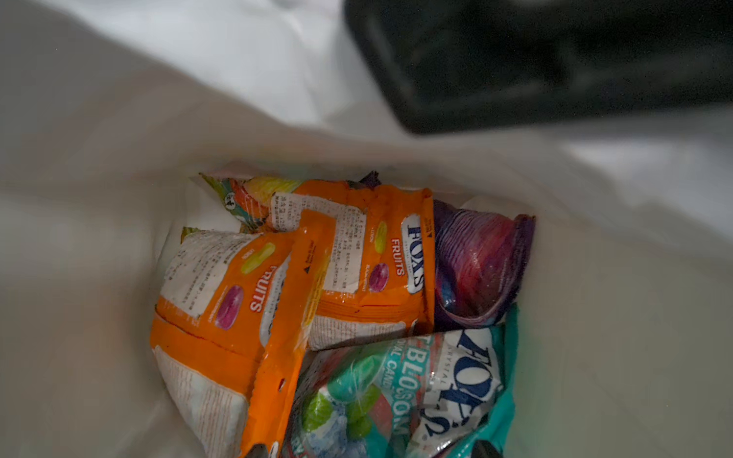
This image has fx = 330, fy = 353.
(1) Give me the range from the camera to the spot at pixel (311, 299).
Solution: About 14.3 centimetres.
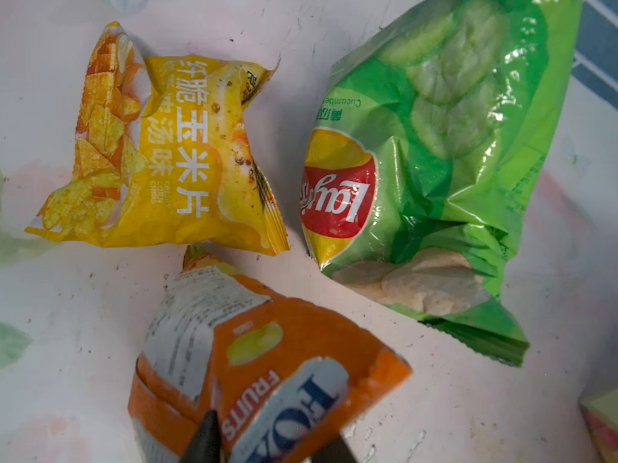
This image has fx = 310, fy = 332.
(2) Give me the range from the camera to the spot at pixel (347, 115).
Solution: About 17.1 centimetres.
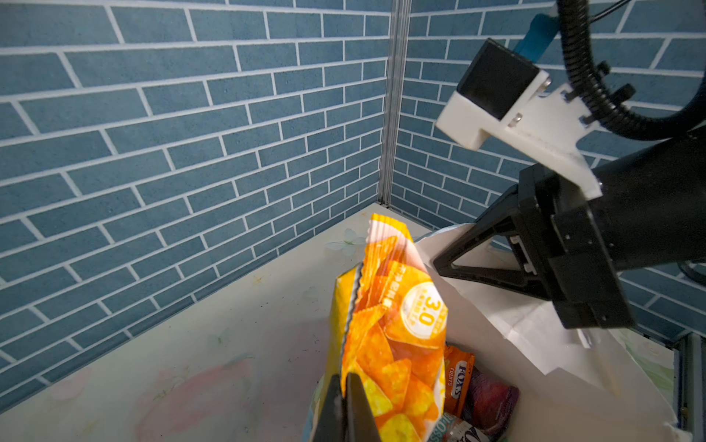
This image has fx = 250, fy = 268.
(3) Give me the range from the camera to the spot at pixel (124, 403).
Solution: About 37.8 centimetres.
